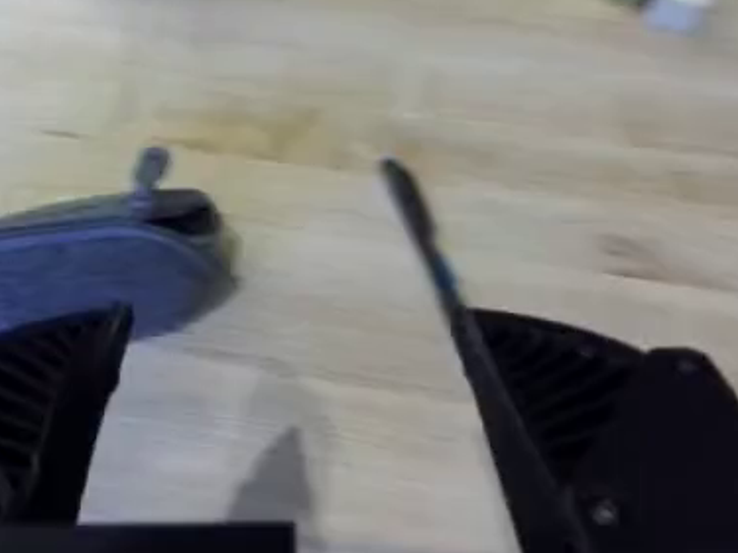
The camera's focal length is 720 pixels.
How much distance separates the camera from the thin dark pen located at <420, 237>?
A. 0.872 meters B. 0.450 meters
B. 0.450 meters
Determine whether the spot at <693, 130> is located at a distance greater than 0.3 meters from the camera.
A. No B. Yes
B. Yes
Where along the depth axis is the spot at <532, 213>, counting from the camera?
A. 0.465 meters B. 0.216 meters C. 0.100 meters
A. 0.465 meters
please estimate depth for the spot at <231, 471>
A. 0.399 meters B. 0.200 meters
A. 0.399 meters
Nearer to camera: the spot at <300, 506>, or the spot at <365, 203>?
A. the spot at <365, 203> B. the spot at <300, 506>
B. the spot at <300, 506>
